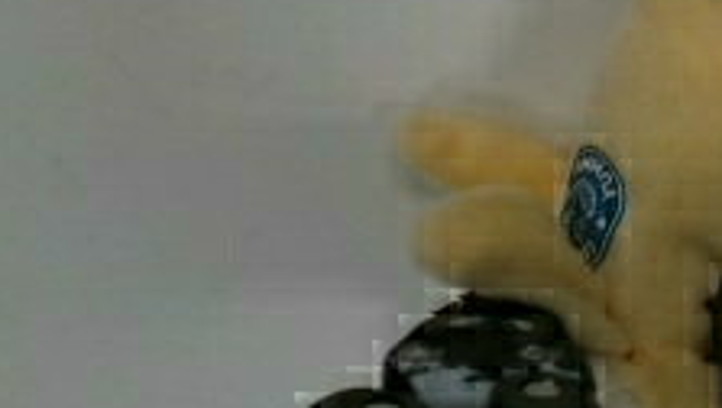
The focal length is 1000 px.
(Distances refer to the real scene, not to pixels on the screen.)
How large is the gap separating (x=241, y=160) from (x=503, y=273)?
5.3 cm

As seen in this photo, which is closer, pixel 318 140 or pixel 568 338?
pixel 568 338

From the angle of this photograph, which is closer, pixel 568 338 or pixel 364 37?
pixel 568 338

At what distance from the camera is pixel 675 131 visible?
16.3 centimetres

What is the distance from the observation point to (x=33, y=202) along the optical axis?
7.34 inches

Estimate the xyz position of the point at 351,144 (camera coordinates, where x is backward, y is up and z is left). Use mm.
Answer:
(-183, 11, 2)

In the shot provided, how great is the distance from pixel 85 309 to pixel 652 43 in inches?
4.40

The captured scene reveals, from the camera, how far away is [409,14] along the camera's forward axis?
0.182 metres

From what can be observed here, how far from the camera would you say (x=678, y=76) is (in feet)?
0.540

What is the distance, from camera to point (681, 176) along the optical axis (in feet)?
0.531

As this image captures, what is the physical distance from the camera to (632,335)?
160mm

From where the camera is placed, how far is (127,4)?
0.606 ft

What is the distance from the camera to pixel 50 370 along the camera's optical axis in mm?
187

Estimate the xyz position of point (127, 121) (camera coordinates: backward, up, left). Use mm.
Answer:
(-185, 15, 43)

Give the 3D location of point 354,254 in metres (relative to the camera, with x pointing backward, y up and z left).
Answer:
(-0.184, -0.009, 0.001)

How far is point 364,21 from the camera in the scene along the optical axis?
182mm

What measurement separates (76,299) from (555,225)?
8.7cm

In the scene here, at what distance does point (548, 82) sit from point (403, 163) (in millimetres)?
31

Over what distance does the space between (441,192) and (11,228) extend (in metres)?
0.078

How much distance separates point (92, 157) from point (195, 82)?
0.023m

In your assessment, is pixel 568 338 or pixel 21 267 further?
pixel 21 267
